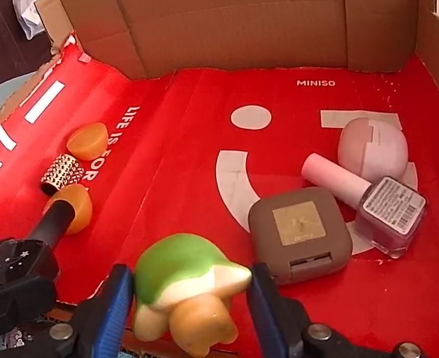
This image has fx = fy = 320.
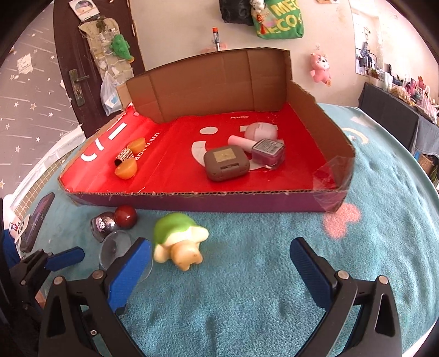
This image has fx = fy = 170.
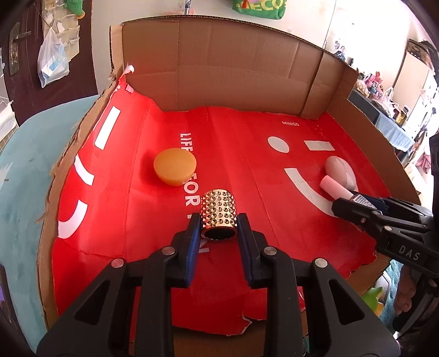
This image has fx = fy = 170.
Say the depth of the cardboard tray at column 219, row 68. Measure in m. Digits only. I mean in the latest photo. 0.188
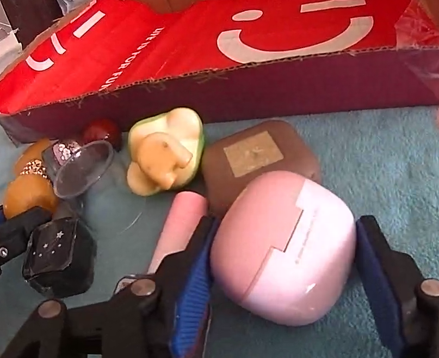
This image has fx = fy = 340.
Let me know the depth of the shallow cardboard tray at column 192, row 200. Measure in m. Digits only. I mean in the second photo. 0.137
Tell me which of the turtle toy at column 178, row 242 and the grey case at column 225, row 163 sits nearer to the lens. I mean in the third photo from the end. turtle toy
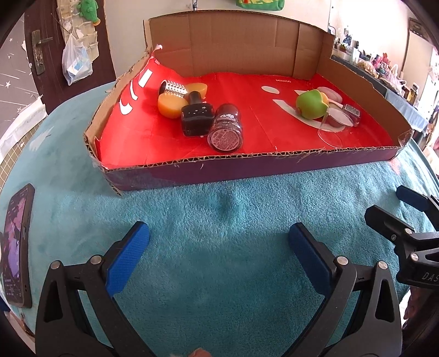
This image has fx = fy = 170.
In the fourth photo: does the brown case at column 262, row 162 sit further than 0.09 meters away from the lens yep
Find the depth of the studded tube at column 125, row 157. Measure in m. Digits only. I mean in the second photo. 0.238
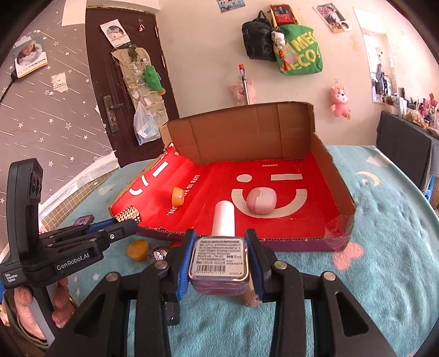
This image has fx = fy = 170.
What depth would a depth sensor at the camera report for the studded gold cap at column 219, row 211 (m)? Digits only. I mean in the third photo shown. 0.111
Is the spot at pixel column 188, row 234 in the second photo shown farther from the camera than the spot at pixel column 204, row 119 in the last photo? nope
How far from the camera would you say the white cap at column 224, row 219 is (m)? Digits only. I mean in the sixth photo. 0.124
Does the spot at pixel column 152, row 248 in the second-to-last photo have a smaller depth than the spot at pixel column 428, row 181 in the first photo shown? yep
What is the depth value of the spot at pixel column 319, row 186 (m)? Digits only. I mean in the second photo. 0.106
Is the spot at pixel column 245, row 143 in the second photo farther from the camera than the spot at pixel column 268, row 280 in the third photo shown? yep
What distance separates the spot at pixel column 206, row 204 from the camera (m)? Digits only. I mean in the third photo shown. 0.118
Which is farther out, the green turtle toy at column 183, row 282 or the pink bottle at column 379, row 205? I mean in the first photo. pink bottle
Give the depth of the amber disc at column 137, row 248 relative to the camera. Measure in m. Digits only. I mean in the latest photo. 0.220
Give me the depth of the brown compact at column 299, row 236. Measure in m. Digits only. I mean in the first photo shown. 0.146
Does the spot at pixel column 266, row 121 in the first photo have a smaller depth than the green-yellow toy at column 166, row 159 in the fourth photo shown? nope
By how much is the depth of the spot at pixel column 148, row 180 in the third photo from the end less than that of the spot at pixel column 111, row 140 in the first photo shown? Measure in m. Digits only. 0.109
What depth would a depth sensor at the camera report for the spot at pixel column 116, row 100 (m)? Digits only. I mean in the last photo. 0.845
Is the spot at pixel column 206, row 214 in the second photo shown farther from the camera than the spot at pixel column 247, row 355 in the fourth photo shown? yep
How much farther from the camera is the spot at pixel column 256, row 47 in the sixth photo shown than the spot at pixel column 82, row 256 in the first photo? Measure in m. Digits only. 0.616
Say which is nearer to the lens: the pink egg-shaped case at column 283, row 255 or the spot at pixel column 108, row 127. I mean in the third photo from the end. pink egg-shaped case at column 283, row 255
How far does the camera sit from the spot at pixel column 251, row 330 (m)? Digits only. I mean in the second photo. 0.084
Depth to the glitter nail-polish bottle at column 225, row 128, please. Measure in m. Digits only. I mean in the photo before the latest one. 0.133
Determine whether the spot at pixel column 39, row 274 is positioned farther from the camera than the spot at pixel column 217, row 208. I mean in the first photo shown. nope
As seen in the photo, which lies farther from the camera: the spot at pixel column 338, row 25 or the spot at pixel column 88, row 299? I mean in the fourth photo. spot at pixel column 338, row 25
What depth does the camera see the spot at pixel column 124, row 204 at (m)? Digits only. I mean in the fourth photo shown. 0.176
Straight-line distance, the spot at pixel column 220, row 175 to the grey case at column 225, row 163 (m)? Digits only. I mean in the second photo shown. 0.013
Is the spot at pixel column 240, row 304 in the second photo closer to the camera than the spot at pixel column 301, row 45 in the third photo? yep
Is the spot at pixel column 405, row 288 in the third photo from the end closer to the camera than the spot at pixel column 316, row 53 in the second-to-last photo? yep
